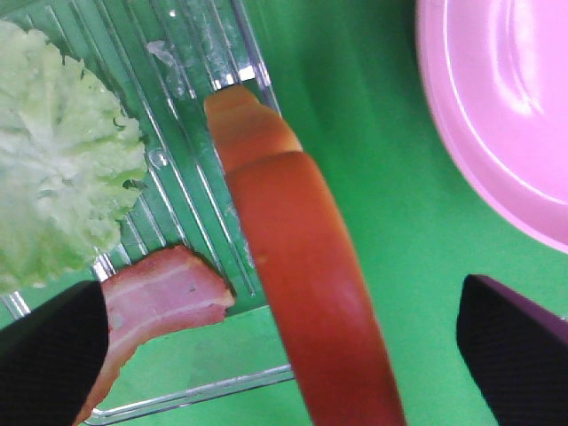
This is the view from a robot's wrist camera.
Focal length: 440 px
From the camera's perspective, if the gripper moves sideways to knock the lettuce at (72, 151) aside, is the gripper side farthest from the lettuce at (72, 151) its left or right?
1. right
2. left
1
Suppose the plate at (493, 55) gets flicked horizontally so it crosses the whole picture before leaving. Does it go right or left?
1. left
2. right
1
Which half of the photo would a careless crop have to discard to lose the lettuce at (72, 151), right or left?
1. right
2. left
2
